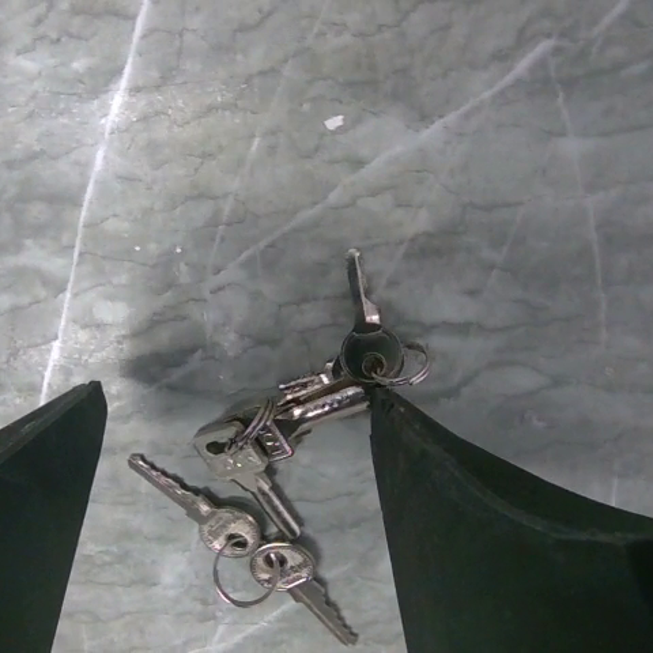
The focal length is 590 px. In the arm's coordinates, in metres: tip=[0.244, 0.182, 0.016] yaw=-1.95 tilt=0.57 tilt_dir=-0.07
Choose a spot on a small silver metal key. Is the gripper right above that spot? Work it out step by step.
Small silver metal key: at (238, 465)
Going straight down, the gripper lands at: (240, 383)
Offset right in the image ≈ -0.001 m
Offset up in the image ≈ -0.024 m
Image right, in the arm's axes = (cos(yaw), sin(yaw)) = (cos(-1.95), sin(-1.95)) = (-0.370, -0.929)
Image up, in the arm's axes = (-sin(yaw), cos(yaw)) = (0.929, -0.370)
Move = offset right × image right + offset up × image up = -0.001 × (-0.370, -0.929) + (-0.024) × (0.929, -0.370) = (-0.022, 0.010) m
New position = tip + move = (0.244, 0.182) + (-0.022, 0.010) = (0.222, 0.192) m
Length of the move = √((-0.022)² + 0.010²) = 0.024 m
Lined up (within 0.02 m)? 0.024 ≥ 0.02, so no
